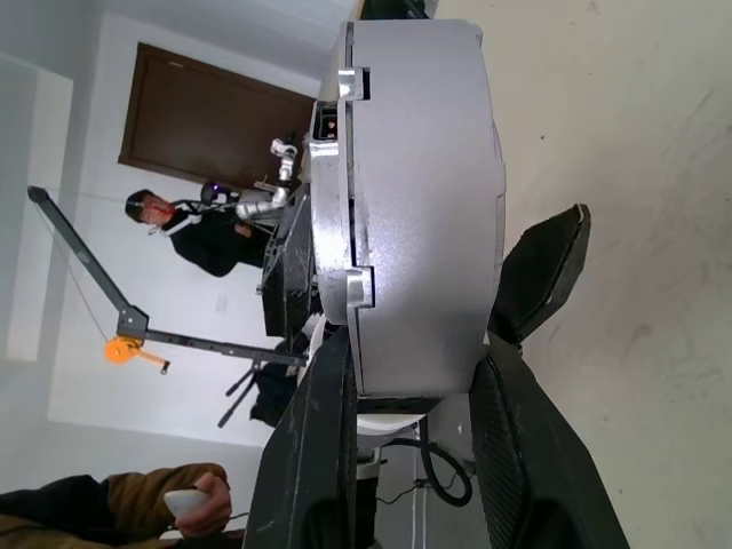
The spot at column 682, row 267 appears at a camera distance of 7.4 inches.
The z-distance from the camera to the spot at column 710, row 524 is 6.3 inches.
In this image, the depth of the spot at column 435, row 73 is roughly 3.1 inches.
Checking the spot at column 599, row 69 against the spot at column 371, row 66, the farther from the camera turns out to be the spot at column 599, row 69.
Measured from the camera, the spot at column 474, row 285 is 2.9 inches away.
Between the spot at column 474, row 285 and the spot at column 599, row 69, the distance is 9.9 inches.
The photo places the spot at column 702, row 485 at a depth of 6.4 inches.
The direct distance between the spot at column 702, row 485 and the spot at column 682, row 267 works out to 3.3 inches.
